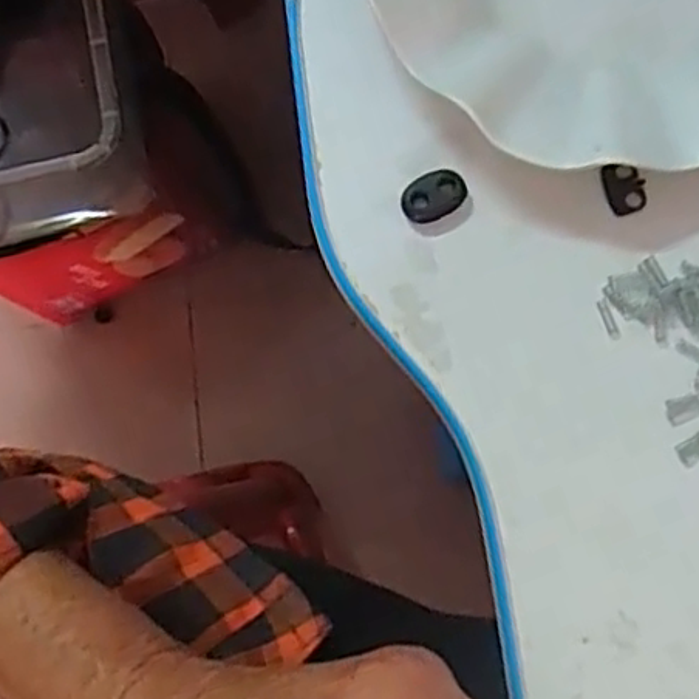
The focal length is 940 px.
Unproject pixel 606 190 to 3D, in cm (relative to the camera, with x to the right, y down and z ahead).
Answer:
(8.5, -5.2, 30.1)

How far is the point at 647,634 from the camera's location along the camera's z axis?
276mm

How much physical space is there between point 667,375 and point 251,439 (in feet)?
2.340

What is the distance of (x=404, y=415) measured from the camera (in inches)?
37.00

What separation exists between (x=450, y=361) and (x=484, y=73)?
94 mm

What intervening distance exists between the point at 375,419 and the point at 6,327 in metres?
0.418

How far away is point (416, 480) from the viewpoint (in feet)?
3.039

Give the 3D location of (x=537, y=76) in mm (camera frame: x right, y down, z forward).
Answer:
(62, -90, 299)

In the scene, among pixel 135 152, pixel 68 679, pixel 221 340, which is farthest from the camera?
pixel 221 340

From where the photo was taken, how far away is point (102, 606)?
287 millimetres

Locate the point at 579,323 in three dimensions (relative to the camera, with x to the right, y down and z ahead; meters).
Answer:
(0.073, -0.008, 0.294)

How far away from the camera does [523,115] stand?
0.292 metres

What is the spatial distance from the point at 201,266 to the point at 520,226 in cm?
72.7

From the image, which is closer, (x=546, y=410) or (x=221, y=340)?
(x=546, y=410)

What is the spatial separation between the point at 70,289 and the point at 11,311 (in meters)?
0.170

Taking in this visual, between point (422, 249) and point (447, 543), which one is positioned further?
point (447, 543)

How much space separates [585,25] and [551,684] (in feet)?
0.695

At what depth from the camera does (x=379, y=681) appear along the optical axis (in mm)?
237

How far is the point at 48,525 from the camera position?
0.309m

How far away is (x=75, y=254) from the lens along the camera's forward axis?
847mm

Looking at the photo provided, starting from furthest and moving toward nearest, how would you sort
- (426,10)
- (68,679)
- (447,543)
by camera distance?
(447,543), (426,10), (68,679)

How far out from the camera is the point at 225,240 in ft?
3.227

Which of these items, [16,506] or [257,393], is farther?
[257,393]
